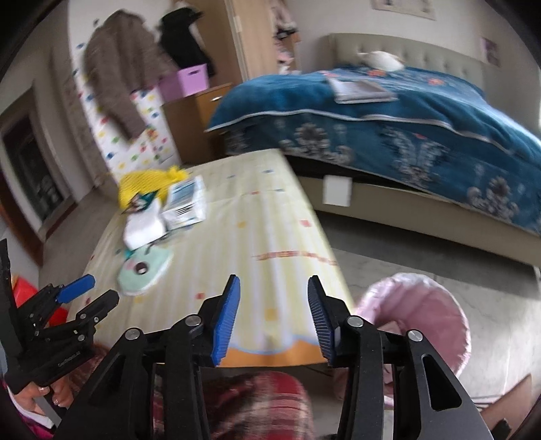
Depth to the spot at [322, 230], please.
Approximately 84.4cm.
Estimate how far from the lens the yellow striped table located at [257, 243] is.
It's roughly 27.7cm from the lens.
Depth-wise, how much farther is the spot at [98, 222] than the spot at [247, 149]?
By about 62.1cm.
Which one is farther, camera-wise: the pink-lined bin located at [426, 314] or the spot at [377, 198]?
It would be the spot at [377, 198].
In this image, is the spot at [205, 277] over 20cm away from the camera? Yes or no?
yes
